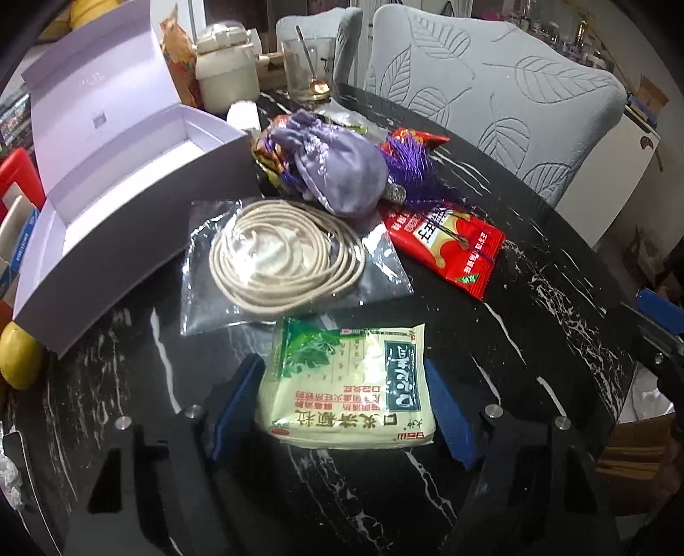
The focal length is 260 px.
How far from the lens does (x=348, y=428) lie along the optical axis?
0.100m

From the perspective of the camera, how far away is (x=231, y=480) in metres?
0.090

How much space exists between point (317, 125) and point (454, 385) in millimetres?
156

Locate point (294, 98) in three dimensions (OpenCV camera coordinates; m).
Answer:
(-0.074, -0.305, 0.337)

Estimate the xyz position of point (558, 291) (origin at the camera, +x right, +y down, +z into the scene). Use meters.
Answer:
(0.163, 0.002, 0.147)

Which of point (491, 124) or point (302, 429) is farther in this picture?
point (491, 124)

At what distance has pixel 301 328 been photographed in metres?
0.129

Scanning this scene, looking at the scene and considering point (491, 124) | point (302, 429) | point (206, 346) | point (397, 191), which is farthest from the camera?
point (491, 124)

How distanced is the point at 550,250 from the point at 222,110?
457 mm

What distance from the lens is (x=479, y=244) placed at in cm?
15.4

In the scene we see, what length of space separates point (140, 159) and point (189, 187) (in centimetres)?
21.7

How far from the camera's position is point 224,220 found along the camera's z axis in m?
0.141

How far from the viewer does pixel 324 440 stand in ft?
0.329

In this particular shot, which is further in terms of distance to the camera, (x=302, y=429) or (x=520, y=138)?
(x=520, y=138)

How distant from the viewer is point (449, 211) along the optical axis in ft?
0.538

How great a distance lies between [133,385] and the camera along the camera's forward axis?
0.362ft

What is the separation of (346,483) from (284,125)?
0.641 ft

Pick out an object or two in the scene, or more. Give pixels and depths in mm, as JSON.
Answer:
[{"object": "green packet", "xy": [349, 385], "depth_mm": 112}, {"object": "bench", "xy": [535, 308], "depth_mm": 139}]
